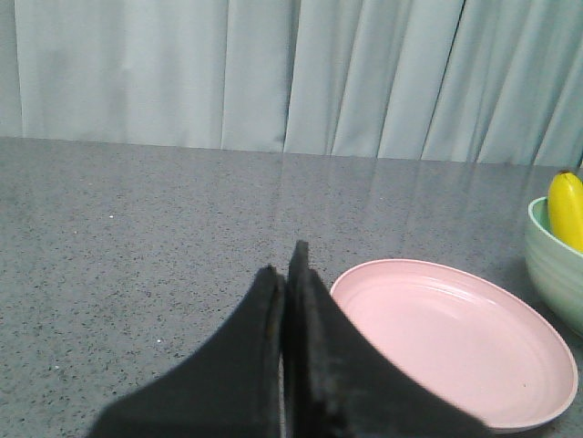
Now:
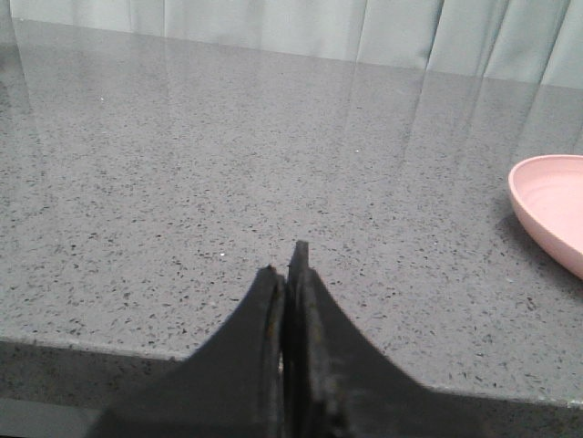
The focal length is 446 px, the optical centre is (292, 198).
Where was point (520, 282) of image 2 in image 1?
hidden
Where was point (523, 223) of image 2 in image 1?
hidden
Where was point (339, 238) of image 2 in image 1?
hidden
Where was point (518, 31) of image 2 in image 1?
[354, 117]
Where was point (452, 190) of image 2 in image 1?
hidden
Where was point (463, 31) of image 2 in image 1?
[309, 120]
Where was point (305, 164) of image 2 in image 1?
[165, 296]
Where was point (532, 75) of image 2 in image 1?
[370, 151]
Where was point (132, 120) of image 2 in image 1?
out of view
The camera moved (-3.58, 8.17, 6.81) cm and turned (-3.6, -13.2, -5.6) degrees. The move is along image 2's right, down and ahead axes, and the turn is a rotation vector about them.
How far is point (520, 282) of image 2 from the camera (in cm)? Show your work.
Match in image 1: hidden, so can't triangulate
Depth by eye ~ 24.4 cm
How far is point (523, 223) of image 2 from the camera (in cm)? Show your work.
Match in image 1: hidden, so can't triangulate
Depth by eye ~ 26.5 cm
